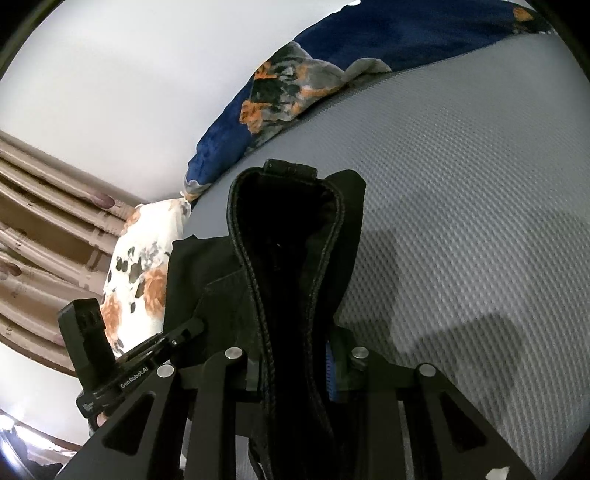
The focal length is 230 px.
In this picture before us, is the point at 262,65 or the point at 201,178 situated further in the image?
the point at 201,178

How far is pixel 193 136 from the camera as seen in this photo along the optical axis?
0.542 metres

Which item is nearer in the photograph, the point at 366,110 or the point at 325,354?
the point at 325,354

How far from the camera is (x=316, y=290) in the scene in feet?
0.290

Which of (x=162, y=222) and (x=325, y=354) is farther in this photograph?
(x=162, y=222)

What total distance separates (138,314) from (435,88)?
863 millimetres

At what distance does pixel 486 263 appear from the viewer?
112 mm

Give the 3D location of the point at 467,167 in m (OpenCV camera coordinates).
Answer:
(0.143, -0.069, 0.140)

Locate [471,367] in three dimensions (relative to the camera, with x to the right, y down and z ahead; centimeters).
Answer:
(11.0, 7.2, 9.6)

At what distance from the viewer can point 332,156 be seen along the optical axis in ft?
0.890

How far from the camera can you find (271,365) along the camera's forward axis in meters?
0.072

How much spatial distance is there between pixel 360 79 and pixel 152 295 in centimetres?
74.5

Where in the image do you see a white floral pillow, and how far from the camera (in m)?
(144, 266), 0.632 m

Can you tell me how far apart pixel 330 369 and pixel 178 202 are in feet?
2.491

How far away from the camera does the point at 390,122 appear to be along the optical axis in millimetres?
218

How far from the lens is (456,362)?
0.105 metres

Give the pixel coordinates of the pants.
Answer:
[288, 236]

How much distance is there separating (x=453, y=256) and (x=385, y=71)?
29.0 centimetres

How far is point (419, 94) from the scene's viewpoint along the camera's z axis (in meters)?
0.197
